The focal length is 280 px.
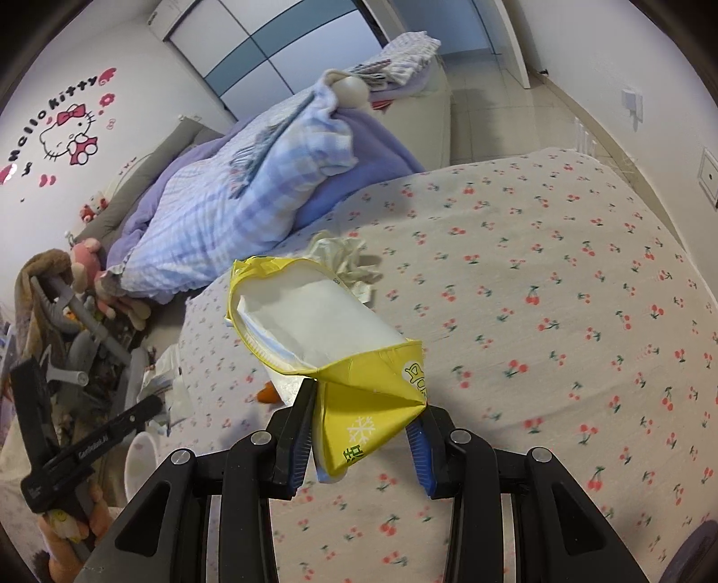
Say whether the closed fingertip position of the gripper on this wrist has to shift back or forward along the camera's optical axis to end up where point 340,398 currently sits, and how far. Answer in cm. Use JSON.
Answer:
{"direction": "back", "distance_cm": 3.2}

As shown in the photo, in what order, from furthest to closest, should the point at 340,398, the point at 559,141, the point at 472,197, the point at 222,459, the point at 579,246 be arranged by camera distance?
the point at 559,141
the point at 472,197
the point at 579,246
the point at 340,398
the point at 222,459

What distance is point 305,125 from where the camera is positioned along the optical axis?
272mm

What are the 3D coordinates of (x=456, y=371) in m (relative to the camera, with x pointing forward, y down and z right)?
(0.202, 0.043, 0.073)

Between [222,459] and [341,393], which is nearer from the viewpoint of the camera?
[222,459]

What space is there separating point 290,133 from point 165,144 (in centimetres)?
216.8

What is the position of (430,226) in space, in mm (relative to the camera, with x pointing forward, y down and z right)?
(287, -98, 76)

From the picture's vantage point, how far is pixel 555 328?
17.8cm

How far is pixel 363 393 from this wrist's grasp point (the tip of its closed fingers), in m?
0.035

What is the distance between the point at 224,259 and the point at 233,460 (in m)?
0.520

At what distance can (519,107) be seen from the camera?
0.969 meters

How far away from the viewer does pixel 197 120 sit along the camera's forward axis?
67.60 inches

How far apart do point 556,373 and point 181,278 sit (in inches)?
34.36

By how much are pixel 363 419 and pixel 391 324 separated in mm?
164

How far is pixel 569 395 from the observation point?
0.491 feet

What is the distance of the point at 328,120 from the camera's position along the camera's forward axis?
0.260 m

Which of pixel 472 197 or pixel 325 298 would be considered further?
pixel 472 197

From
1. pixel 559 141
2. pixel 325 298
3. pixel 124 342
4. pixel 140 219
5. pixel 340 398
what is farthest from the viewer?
pixel 124 342

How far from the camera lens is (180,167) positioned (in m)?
1.197

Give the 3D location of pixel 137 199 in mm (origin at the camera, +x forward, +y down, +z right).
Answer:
(1276, -781, -1503)

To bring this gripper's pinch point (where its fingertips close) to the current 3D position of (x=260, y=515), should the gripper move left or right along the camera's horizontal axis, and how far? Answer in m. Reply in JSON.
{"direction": "left", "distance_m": 0.024}

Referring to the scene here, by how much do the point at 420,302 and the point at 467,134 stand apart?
3.801ft

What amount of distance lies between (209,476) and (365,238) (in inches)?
11.85

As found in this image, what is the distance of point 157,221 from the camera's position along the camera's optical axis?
0.949m

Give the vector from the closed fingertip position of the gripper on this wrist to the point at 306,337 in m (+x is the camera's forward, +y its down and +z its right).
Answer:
(-0.017, -0.028, -0.024)

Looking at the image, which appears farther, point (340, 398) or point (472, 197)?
point (472, 197)

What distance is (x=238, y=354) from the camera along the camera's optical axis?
1.084ft
